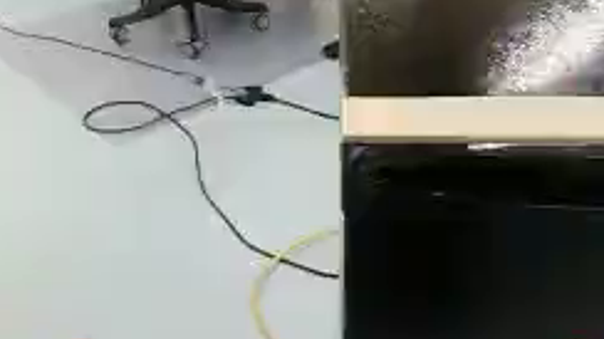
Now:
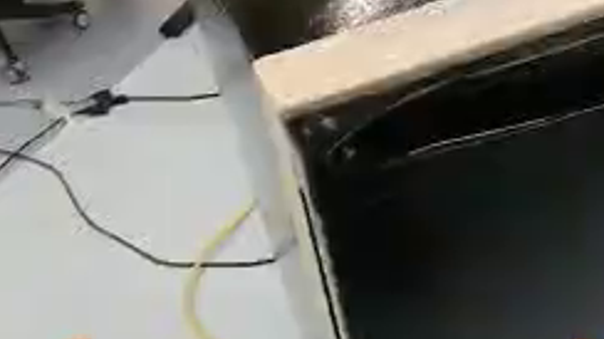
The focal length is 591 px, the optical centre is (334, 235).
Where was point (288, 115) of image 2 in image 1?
[345, 140]
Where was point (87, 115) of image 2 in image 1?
[236, 102]
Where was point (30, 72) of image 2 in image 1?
[204, 53]
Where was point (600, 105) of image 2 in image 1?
[588, 209]
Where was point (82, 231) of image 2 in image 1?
[195, 197]
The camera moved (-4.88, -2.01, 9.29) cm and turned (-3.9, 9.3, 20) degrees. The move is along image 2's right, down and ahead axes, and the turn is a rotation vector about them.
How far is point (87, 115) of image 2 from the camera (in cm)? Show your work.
Same point in image 1: (236, 102)
Lens distortion: small
Without the rotation = (236, 102) rotated by (3.9, -9.3, -20) degrees = (83, 114)
Shift in x = 83 − 87 = -4 px, too small to triangulate
Depth by eye ≈ 176.4 cm
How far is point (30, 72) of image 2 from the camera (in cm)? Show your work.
Same point in image 1: (204, 53)
Lens distortion: small
Without the rotation = (204, 53) rotated by (3.9, -9.3, -20) degrees = (29, 74)
Shift in y = 74 − 72 = 2 px, too small to triangulate
Depth by eye ≈ 200.4 cm
